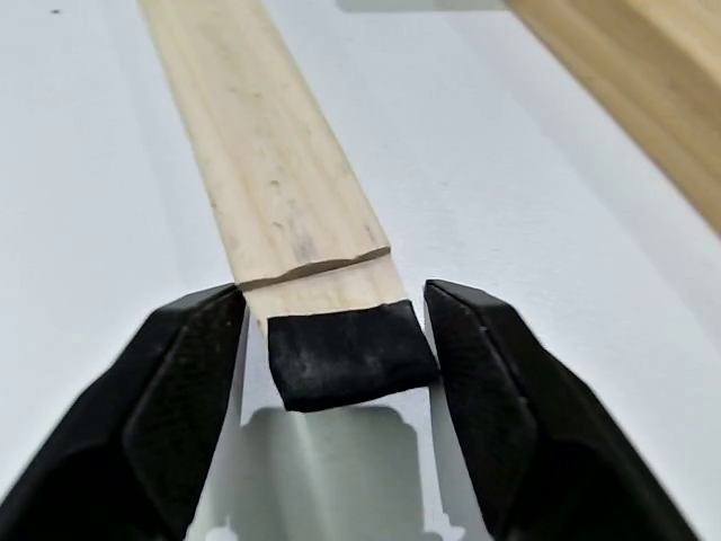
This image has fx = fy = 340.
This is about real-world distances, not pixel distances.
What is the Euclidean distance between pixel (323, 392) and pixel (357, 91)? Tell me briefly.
I'd say 12.1 cm.

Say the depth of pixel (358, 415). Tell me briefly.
I'd estimate 9.6 cm.

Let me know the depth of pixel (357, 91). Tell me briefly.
Somewhere near 14.0 cm.

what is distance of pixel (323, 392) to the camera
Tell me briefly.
Somewhere near 7.9 cm.

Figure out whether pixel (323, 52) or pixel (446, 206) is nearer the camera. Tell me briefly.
The nearer one is pixel (446, 206).

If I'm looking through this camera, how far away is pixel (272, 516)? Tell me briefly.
Somewhere near 8.6 cm.

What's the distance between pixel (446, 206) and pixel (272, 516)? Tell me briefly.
About 10.7 cm, straight-line.

